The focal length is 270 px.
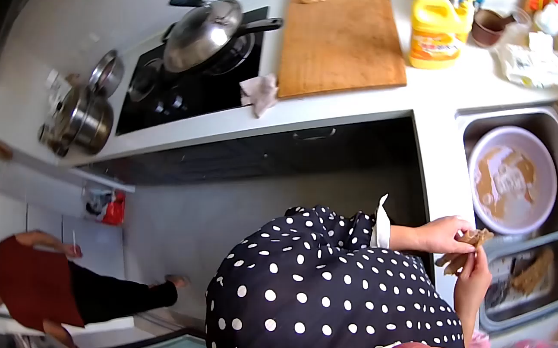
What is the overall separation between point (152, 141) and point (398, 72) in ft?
3.029

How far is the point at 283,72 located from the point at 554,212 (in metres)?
0.952

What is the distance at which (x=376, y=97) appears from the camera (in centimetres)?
61.3

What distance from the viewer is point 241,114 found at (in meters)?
0.776

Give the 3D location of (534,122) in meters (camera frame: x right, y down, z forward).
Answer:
(0.750, -0.138, 0.503)

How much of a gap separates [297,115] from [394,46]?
1.093 feet

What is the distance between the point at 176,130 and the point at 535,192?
124.2 centimetres

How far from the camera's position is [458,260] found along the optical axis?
0.382 meters

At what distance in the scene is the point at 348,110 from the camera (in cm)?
64.1

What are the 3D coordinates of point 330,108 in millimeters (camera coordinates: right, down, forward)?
(130, -169, 660)

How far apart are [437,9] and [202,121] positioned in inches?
29.47

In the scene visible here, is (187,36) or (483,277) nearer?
(483,277)

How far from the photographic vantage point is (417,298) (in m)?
0.246

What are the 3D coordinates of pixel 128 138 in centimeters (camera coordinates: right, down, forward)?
(-69.3, -13.6, 105.9)

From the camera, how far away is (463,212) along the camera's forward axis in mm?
520

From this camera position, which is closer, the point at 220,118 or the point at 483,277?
the point at 483,277

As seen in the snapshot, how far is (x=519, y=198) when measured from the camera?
1.845ft

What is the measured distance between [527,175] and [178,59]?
118.0 cm

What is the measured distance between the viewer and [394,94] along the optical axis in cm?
60.1

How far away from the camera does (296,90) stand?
2.249 ft
